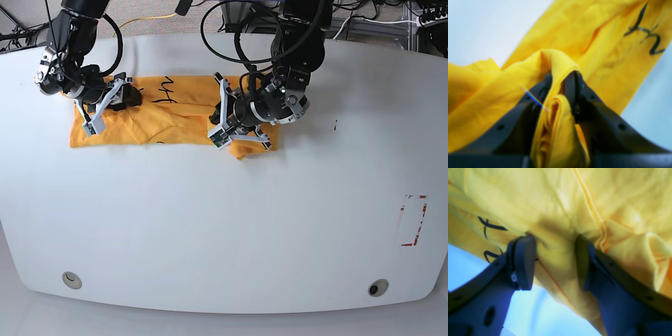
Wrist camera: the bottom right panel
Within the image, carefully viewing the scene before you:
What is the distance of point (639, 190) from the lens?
0.103 metres

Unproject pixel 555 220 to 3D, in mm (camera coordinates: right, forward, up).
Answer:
(-5, 114, 28)

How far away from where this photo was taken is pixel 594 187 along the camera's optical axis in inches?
4.17

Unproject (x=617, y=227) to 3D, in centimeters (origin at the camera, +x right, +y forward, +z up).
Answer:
(4.6, 10.6, 2.0)

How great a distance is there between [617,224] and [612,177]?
0.038 m

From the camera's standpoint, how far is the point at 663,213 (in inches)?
4.02

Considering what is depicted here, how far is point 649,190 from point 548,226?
0.084 m

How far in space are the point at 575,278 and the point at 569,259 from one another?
18mm

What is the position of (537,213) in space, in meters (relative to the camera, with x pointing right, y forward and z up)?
(-0.021, 0.115, 0.035)

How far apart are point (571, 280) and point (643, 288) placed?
0.206 ft

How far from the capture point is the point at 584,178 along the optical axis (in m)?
0.104

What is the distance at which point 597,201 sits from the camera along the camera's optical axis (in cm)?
10.8

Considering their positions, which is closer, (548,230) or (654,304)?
(654,304)

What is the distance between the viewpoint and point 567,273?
0.117 m

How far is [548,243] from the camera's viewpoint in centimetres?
11.6

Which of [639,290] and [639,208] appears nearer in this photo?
[639,290]

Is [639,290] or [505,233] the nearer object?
[639,290]

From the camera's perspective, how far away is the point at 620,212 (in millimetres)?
107

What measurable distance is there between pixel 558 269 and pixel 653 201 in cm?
9.4

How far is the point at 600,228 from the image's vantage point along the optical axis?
108 mm

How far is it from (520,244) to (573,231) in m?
0.051
